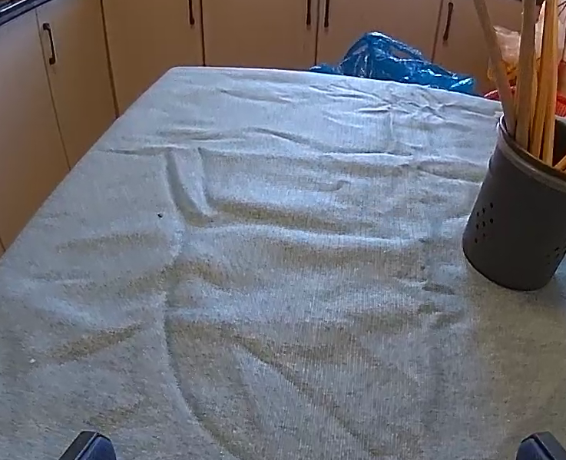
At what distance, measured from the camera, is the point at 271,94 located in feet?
1.726

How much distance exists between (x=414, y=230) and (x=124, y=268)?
0.678 feet

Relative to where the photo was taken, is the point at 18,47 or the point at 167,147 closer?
the point at 167,147

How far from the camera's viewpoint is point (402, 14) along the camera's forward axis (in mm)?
1297

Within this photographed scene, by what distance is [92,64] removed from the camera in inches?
55.95

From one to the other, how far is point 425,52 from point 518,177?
1.263 meters

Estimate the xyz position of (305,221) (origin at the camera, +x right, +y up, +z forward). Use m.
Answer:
(0.016, 0.006, 0.343)

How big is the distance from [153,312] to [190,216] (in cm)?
9.4

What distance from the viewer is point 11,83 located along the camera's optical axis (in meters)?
1.025

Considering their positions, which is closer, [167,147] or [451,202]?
[451,202]

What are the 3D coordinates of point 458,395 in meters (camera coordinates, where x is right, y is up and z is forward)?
(0.095, -0.088, 0.232)

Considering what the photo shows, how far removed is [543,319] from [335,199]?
0.179m

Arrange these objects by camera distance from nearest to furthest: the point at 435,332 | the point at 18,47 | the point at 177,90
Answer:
1. the point at 435,332
2. the point at 177,90
3. the point at 18,47

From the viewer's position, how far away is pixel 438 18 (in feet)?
4.213

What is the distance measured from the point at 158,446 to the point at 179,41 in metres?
1.471

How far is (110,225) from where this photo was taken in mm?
338

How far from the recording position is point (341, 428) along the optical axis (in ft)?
0.713

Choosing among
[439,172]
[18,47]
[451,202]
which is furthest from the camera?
[18,47]

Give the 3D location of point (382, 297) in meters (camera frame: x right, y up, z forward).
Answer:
(0.061, -0.041, 0.286)

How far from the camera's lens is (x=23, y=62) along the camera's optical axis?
105.8cm

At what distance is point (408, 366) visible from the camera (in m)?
0.246

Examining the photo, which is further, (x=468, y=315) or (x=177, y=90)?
(x=177, y=90)

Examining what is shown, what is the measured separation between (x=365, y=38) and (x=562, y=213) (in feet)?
2.573
